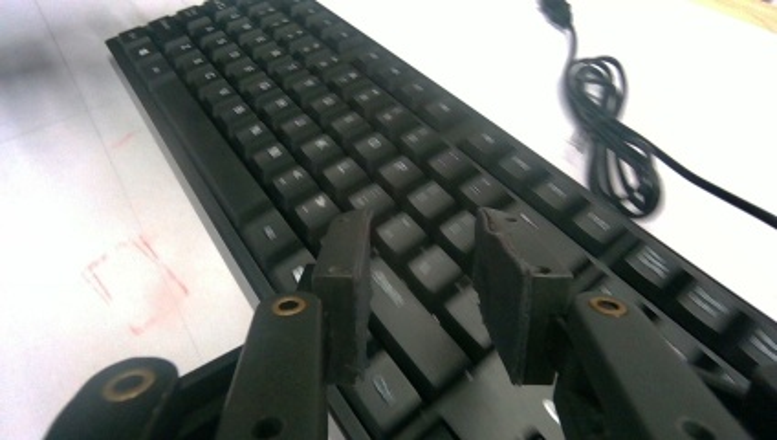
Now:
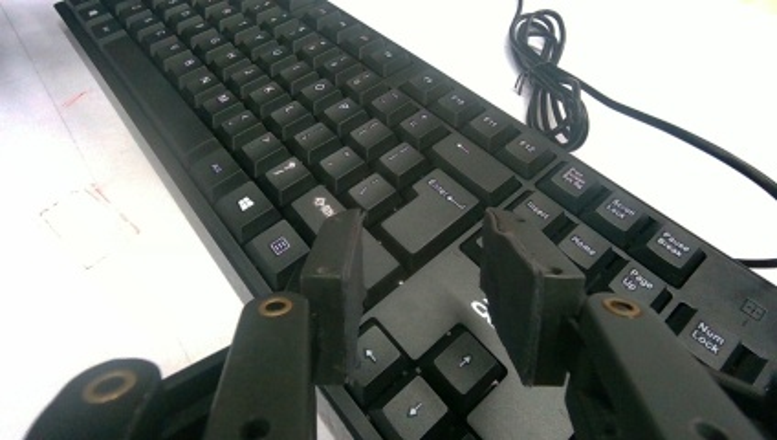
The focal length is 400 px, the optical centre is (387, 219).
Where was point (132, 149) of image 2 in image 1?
[180, 198]
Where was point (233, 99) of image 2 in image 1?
[285, 154]
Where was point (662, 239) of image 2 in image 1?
[760, 342]
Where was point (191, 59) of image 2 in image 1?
[241, 106]
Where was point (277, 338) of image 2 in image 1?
on the gripper
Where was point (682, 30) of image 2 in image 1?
[750, 77]
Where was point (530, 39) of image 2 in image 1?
[587, 86]
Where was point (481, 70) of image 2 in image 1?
[535, 120]
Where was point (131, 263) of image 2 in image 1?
[179, 328]
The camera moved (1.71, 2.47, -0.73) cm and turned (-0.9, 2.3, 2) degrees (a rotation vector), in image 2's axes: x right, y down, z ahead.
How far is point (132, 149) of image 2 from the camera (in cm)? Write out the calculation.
Same point in image 1: (180, 198)
Lens distortion: small
Corrected for the turn = (180, 198) rotated by (0.9, -2.3, -2) degrees = (158, 199)
Parallax in y = 199 - 149 = 50 px
Pixels from centre = 199 - 219 = -20 px
Depth = (focal length * move down - pixels from centre * move ahead) / parallax = (400 * 2.47 - (-20) * (-0.73)) / 50 = (988 - 14.6) / 50 = 973.4 / 50 = 19.5 cm
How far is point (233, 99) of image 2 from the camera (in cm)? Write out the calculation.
Same point in image 1: (285, 154)
Lens distortion: small
Corrected for the turn = (285, 154) rotated by (0.9, -2.3, -2) degrees = (265, 151)
Parallax in y = 151 - 99 = 52 px
Pixels from centre = 151 - 219 = -68 px
Depth = (focal length * move down - pixels from centre * move ahead) / parallax = (400 * 2.47 - (-68) * (-0.73)) / 52 = (988 - 49.64) / 52 = 938.36 / 52 = 18.0 cm
